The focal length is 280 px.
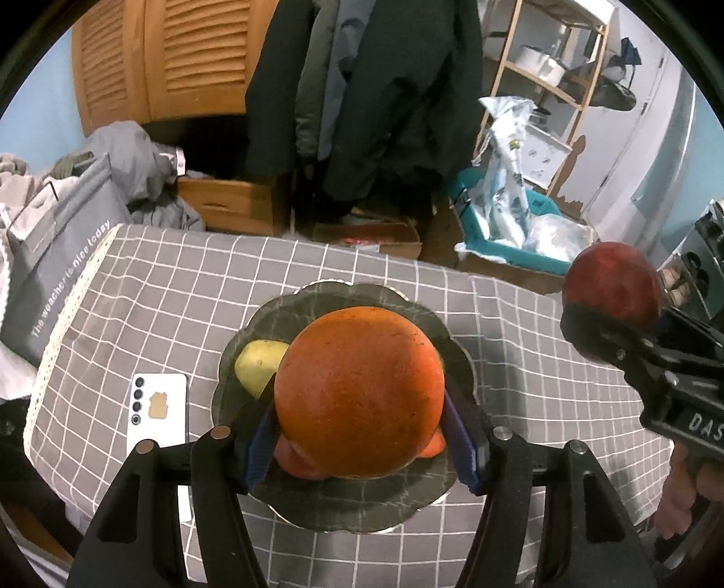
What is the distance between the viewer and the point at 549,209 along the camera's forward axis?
25.21 inches

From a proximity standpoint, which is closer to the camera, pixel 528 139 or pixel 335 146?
pixel 335 146

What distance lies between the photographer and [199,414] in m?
0.236

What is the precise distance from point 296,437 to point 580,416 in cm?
42.7

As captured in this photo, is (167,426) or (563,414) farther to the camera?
(563,414)

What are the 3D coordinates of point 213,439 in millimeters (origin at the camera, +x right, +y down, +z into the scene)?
(-43, 39, 66)

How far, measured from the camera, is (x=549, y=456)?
0.061 meters

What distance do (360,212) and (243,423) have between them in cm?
80.9

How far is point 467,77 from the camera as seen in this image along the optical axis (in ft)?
1.208

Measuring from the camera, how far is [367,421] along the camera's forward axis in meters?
0.076

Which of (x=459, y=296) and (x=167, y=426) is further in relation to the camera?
(x=459, y=296)

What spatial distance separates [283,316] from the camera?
0.947 feet

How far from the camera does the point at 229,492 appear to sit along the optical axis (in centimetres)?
4.9

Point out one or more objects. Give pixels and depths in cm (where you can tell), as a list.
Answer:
- dark scalloped plate [407,502]
- pomegranate [610,289]
- teal bin [511,253]: 48.9 cm
- grey bag [50,253]
- white phone [156,415]: 21.1 cm
- yellow fruit [258,366]: 21.7 cm

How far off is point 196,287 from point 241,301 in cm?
6.8

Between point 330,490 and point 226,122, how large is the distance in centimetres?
90.1

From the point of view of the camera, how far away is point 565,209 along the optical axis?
1.467 meters

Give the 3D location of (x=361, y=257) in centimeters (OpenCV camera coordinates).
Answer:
(0.2, -6.1, 35.4)
